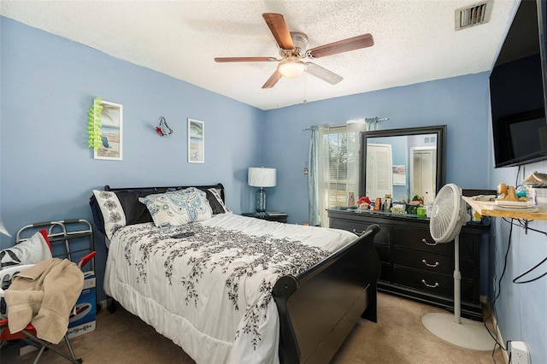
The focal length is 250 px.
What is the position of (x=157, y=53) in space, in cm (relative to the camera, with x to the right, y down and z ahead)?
(-117, -130, 250)

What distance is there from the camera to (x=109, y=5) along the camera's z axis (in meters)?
1.81

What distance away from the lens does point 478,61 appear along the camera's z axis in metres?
2.54

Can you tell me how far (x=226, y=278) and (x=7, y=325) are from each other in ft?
4.23

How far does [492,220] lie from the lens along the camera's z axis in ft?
8.10

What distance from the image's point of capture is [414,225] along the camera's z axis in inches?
105

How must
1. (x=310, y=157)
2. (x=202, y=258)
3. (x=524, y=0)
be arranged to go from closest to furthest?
(x=524, y=0) → (x=202, y=258) → (x=310, y=157)

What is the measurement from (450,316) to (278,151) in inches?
125

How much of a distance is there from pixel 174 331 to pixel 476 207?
1.89 metres

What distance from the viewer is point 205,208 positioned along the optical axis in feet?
9.37

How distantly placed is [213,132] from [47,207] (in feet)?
6.80

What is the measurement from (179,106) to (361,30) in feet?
7.50

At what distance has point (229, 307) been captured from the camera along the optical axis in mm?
1372

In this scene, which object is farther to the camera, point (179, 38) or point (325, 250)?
point (179, 38)

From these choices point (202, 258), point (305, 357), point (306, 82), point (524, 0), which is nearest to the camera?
point (524, 0)

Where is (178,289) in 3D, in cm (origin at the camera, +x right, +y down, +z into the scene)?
(-64, 72, 166)

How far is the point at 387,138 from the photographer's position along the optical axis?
328 cm

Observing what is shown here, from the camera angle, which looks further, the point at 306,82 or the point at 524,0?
the point at 306,82

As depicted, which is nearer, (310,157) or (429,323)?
(429,323)

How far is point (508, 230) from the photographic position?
1.83 meters

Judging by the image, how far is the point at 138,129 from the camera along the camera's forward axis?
9.18ft

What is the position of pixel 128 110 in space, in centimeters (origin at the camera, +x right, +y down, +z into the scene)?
(-158, -78, 271)

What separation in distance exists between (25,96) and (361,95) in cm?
367
